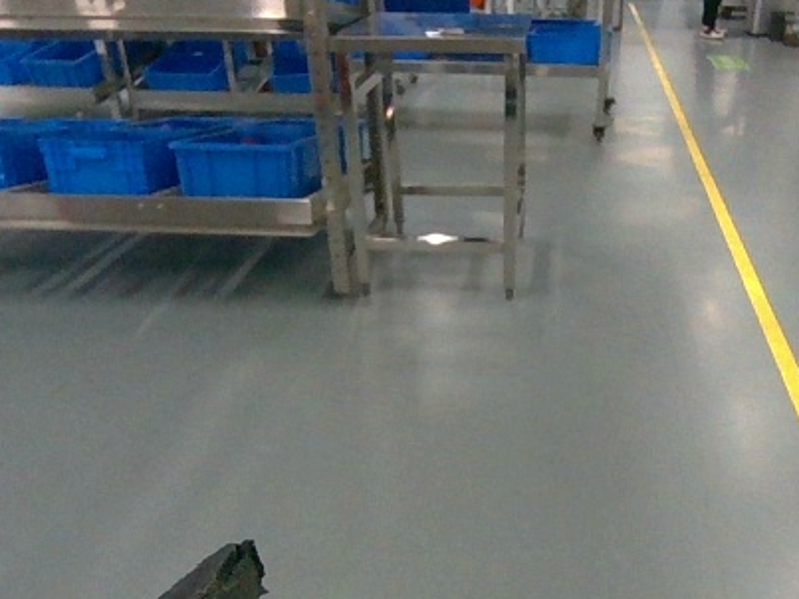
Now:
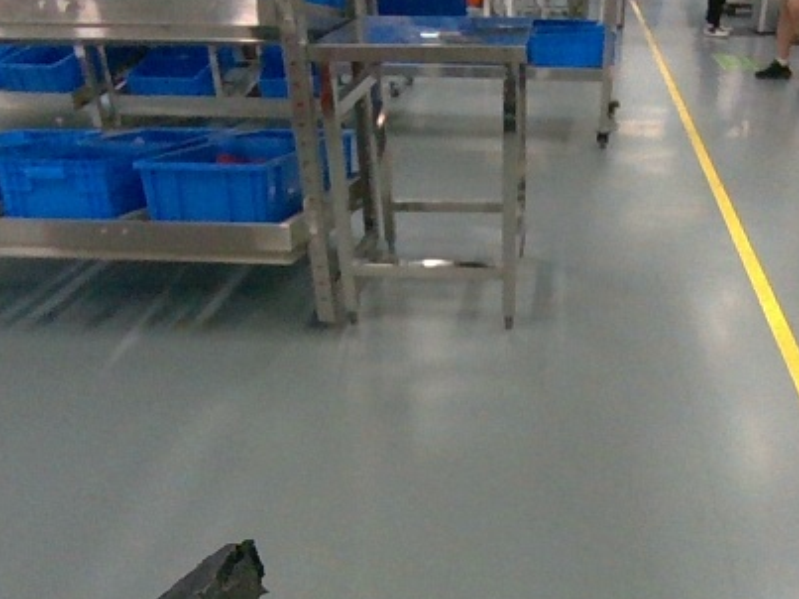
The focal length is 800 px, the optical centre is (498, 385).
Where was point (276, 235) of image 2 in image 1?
[298, 209]
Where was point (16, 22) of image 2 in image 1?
[68, 16]
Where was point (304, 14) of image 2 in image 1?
[324, 9]
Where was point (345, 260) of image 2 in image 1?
[360, 236]
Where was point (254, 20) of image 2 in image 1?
[282, 14]
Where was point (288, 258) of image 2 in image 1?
[308, 231]
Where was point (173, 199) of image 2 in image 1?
[204, 176]
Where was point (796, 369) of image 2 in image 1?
[772, 335]
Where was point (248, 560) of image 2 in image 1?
on the gripper
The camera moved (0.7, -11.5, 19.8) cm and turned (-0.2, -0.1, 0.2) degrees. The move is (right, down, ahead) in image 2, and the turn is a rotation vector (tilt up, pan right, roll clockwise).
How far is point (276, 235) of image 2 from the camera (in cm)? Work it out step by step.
In image 1: (298, 209)
Lens distortion: small
Corrected for the turn = (298, 209) rotated by (0.2, 0.1, -0.2) degrees = (299, 207)
Parallax in y = 207 - 235 = -28 px
Pixels from centre = 207 - 385 = -178 px
Depth = (focal length · move down - pixels from centre · move ahead) / parallax = (800 · (-11.5) - (-178) · 19.8) / (-28) = (-9200 - (-3524.4)) / (-28) = -5675.6 / (-28) = 202.7 cm
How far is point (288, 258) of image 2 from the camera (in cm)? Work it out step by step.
In image 1: (308, 231)
Lens distortion: small
Corrected for the turn = (308, 231) rotated by (0.2, 0.1, -0.2) degrees = (309, 229)
Parallax in y = 229 - 258 = -29 px
Pixels from centre = 229 - 385 = -156 px
Depth = (focal length · move down - pixels from centre · move ahead) / parallax = (800 · (-11.5) - (-156) · 19.8) / (-29) = (-9200 - (-3088.8)) / (-29) = -6111.2 / (-29) = 210.7 cm
